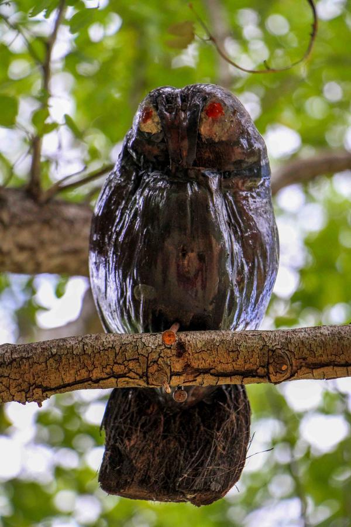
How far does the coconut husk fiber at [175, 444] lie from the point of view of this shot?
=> 78.3 centimetres
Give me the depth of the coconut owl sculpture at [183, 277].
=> 72.8 centimetres
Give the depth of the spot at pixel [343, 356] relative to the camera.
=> 68.5 centimetres
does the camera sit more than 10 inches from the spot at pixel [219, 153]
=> yes
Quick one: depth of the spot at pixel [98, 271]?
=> 78.9 centimetres
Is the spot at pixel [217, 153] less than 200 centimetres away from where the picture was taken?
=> yes
